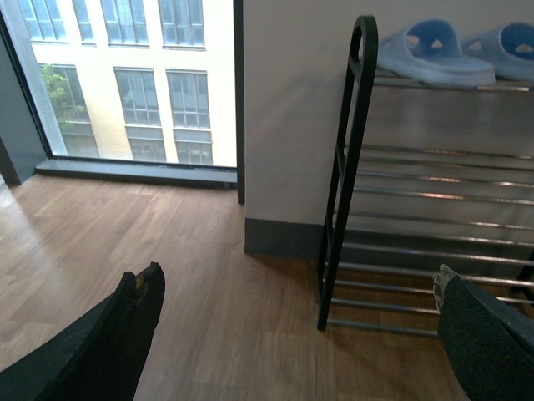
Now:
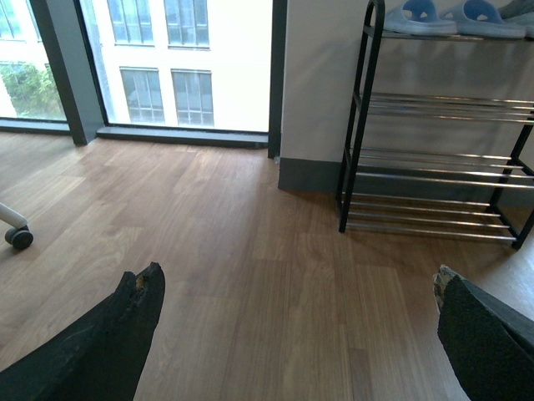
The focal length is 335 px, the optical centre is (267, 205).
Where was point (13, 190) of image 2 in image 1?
out of view
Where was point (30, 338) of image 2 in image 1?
[24, 340]
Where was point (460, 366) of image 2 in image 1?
on the gripper
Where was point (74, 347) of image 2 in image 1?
on the gripper
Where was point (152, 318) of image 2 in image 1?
on the gripper
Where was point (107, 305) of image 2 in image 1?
on the gripper
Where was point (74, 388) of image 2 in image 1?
on the gripper
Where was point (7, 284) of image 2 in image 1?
out of view
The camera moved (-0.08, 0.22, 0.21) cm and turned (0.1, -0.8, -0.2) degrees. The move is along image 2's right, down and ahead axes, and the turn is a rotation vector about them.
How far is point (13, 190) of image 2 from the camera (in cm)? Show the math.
Match in image 1: out of view, so can't triangulate
Depth by eye ≈ 109.6 cm
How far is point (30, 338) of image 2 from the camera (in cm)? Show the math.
Match in image 1: (24, 340)
Lens distortion: small
Corrected for the turn = (24, 340) rotated by (-0.1, 0.8, 0.2) degrees = (30, 339)
Parallax in y = 339 - 338 = 1 px, too small to triangulate
Depth by eye ≈ 65.6 cm
